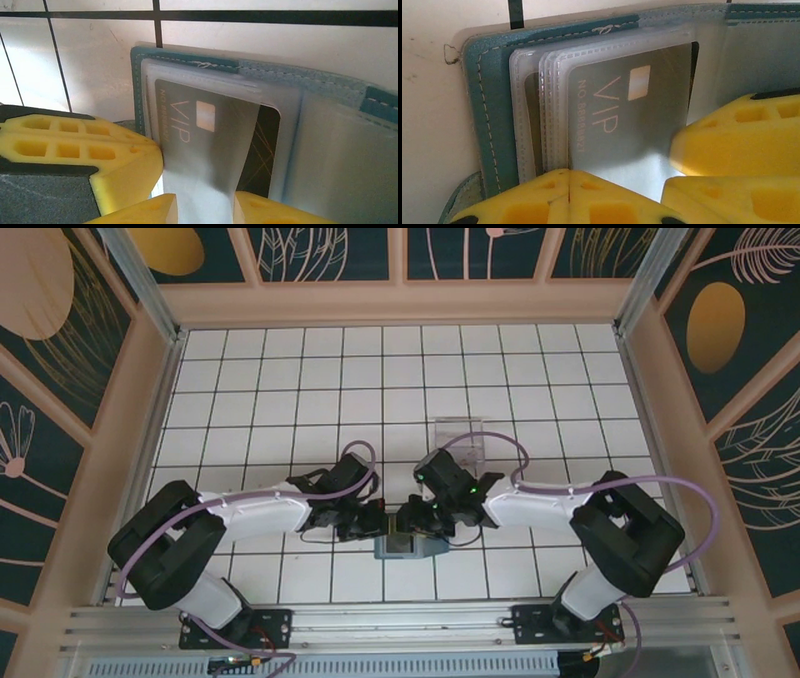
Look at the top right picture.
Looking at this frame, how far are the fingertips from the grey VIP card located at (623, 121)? roughly 1.1 inches
